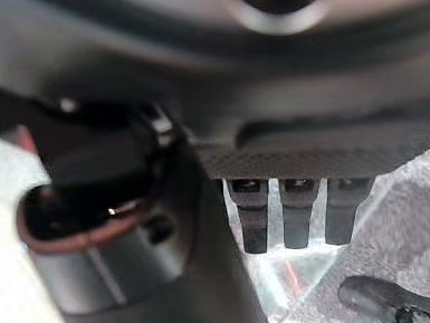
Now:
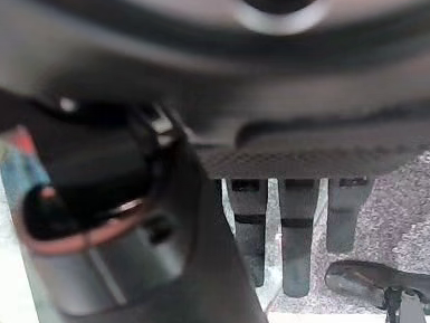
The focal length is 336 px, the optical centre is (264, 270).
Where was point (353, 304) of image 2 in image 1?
[363, 320]
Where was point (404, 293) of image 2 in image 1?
[416, 314]
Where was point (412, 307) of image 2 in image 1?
out of view
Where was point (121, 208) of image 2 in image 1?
on the gripper
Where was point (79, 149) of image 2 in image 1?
on the gripper
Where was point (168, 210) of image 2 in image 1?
on the gripper
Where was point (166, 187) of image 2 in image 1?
on the gripper
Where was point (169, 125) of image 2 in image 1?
on the gripper
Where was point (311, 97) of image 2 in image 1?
on the gripper
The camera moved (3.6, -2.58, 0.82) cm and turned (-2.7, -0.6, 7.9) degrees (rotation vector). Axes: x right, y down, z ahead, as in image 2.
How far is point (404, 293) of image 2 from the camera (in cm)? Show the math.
In image 1: (416, 314)
Lens distortion: small
Without the rotation = (416, 314) rotated by (2.7, 0.6, -7.9) degrees = (423, 277)
Parallax in x = 423 - 404 = 19 px
Pixels from centre = 423 - 264 = 159 px
Depth = (focal length * move right - pixels from centre * move ahead) / parallax = (336 * 3.6 - 159 * 0.82) / 19 = (1209.6 - 130.38) / 19 = 1079.22 / 19 = 56.8 cm
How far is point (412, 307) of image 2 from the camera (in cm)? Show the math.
In image 1: out of view, so can't triangulate
Estimated depth ≈ 52.0 cm
